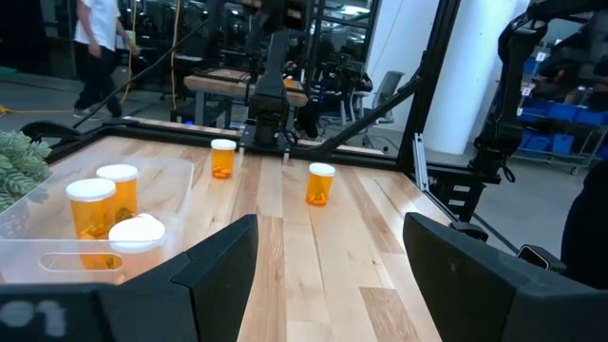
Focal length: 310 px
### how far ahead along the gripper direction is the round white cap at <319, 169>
41.4 cm

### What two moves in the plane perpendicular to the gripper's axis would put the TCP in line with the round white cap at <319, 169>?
right by 1.1 cm and down by 12.1 cm

